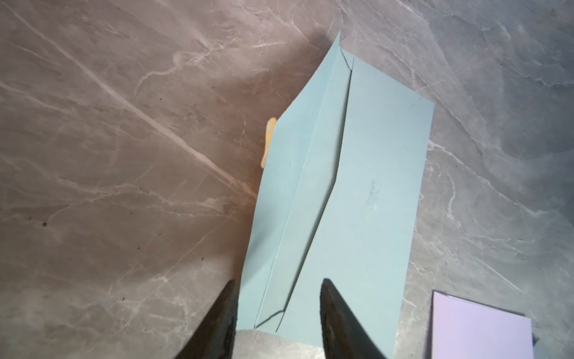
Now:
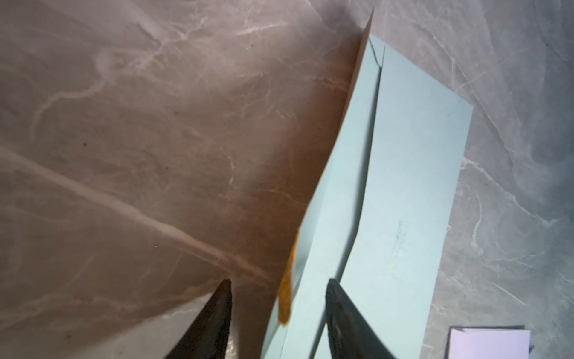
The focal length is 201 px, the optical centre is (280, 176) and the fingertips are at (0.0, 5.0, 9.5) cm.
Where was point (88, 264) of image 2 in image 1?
[151, 169]
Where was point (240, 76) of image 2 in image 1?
[254, 70]
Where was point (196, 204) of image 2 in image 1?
[219, 143]
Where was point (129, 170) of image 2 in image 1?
[182, 116]
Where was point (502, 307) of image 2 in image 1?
[491, 285]
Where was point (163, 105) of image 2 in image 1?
[206, 82]
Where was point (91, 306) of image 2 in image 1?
[147, 196]
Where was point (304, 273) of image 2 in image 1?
[291, 207]
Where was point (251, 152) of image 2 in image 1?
[258, 115]
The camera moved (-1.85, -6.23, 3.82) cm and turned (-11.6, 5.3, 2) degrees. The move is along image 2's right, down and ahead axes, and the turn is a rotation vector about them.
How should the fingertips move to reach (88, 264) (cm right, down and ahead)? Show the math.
In image 1: (151, 169)
Lens distortion: small
With the camera's turn undone = (151, 169) rotated by (11.6, -5.3, -2) degrees = (118, 131)
Shift in y = 131 − 264 = -133 px
Pixels from centre = 131 − 176 = -45 px
Depth = (focal length × move down − pixels from centre × move ahead) / shift = (201 × (-6.23) − (-45) × 3.82) / (-133) = (-1252.23 − (-171.9)) / (-133) = -1080.33 / (-133) = 8.1 cm
Right of the camera ≈ -7.8 cm
Down from the camera ≈ 3.4 cm
From the fingertips = (right, down, depth) − fingertips = (-7.8, 3.4, 8.1) − (0.0, 5.0, 9.5) = (-7.8, -1.6, -1.4) cm
Is that point where the fingertips would close? no
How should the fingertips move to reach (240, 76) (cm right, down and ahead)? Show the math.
In image 1: (254, 70)
Lens distortion: small, but non-square pixels can throw off triangulation
Depth by eye ≈ 10.2 cm
Right of the camera ≈ -2.0 cm
Down from the camera ≈ -4.7 cm
From the fingertips = (right, down, depth) − fingertips = (-2.0, -4.7, 10.2) − (0.0, 5.0, 9.5) = (-2.0, -9.7, 0.7) cm
Is that point where the fingertips would close? no
